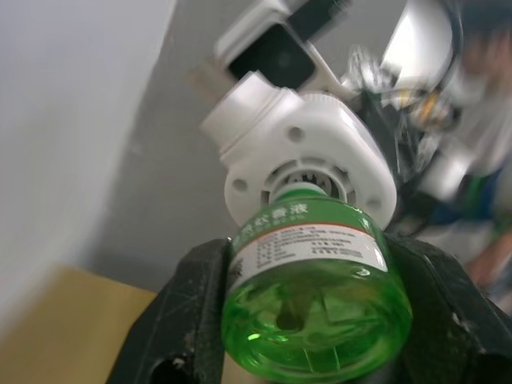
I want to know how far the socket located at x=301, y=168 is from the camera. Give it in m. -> 0.117 metres
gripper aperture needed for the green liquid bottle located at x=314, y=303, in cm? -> 4.4 centimetres
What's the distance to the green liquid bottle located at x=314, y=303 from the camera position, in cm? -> 7.3 centimetres
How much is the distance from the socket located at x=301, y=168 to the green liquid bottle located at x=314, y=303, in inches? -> 2.2 inches
